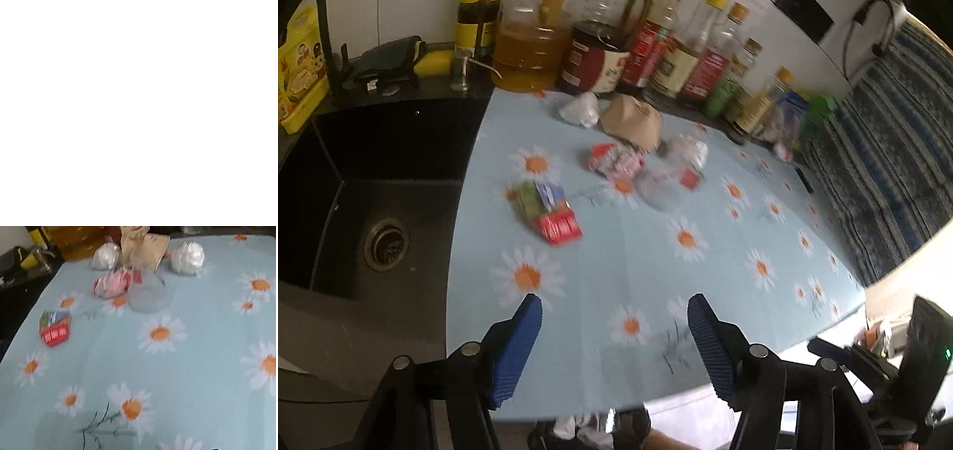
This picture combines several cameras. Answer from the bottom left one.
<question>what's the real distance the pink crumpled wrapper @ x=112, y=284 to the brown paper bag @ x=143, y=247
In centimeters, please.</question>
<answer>About 8.8 cm.</answer>
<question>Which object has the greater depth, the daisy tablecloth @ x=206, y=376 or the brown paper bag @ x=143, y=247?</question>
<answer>The brown paper bag sits farther back.</answer>
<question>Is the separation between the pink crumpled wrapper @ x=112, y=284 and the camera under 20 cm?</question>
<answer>Nope.</answer>
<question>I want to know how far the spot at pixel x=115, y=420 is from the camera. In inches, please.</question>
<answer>Maybe 8.8 in.</answer>
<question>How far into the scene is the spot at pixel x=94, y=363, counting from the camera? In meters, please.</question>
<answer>0.283 m, roughly.</answer>
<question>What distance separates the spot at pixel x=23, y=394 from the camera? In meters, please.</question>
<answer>It's roughly 0.286 m from the lens.</answer>
